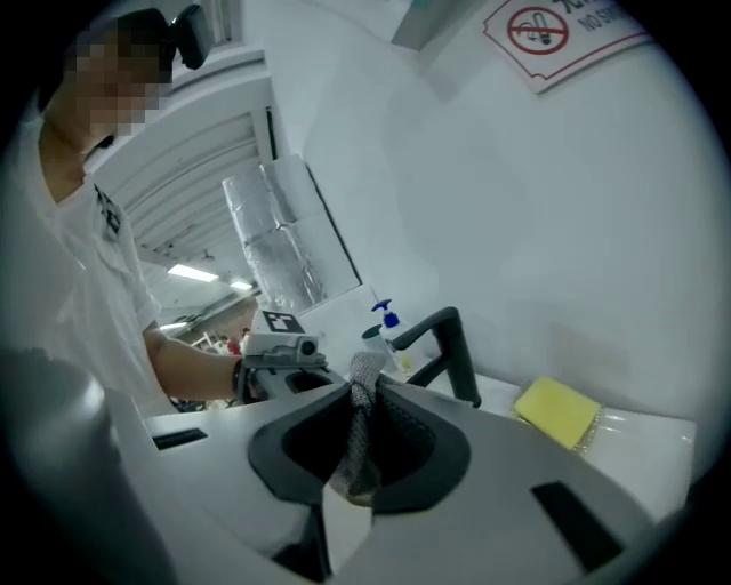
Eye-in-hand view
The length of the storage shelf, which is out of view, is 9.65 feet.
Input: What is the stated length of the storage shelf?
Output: 9.65 feet
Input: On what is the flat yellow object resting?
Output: The flat yellow object is resting on a white surface next to the wall.
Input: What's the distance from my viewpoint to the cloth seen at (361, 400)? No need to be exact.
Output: 9 centimetres.
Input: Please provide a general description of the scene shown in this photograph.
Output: The photograph is a wide-angle view over a pale gripper with dark openings, from which a length of grey textured material extends. A person in a white shirt, whose face is pixelated, stands on the left holding or wearing a device near the wrist. A white wall with a sign and a white surface bearing several items occupy the right side.
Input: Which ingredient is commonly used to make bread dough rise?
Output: Yeast
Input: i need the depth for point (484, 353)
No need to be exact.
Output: 29 centimetres.
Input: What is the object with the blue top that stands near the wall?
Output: A pump bottle
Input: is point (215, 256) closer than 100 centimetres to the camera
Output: No.
